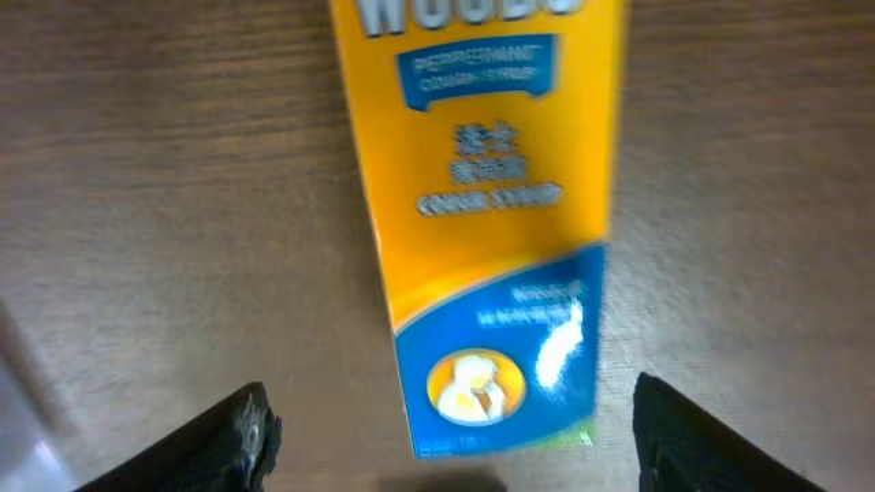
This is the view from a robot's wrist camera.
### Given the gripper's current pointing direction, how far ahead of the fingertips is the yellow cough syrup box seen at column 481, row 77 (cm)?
Approximately 2.3cm

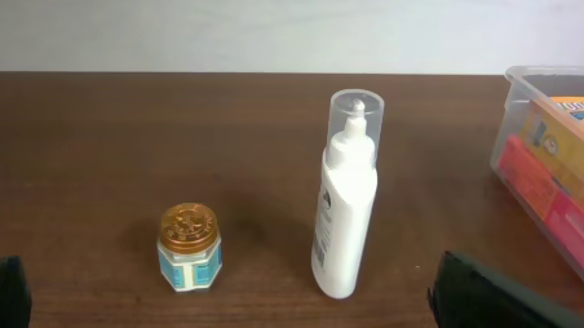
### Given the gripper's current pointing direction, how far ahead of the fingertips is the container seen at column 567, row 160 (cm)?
Approximately 20.1cm

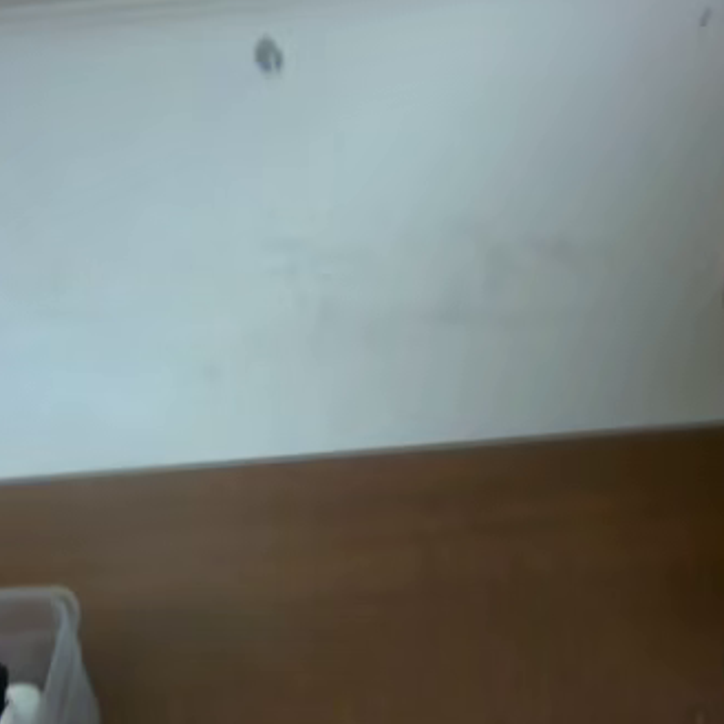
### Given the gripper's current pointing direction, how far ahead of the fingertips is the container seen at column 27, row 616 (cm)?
Approximately 25.0cm

